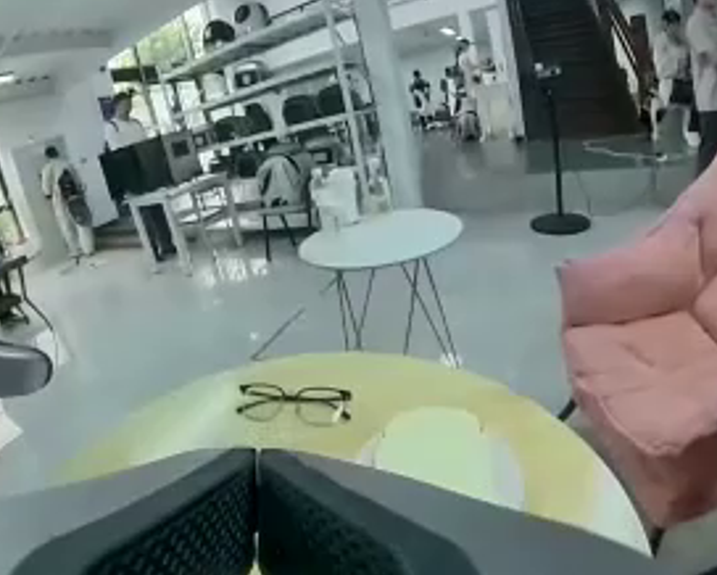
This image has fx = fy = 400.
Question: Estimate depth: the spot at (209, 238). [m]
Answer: Roughly 4.00 metres from the viewpoint.

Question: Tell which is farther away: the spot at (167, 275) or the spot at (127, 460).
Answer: The farther one is the spot at (167, 275).

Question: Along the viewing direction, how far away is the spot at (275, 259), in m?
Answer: It's about 3.16 metres away.

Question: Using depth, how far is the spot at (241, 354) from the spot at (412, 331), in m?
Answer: roughly 0.89 metres

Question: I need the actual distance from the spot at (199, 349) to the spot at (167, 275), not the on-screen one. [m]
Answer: Somewhere around 1.53 metres.

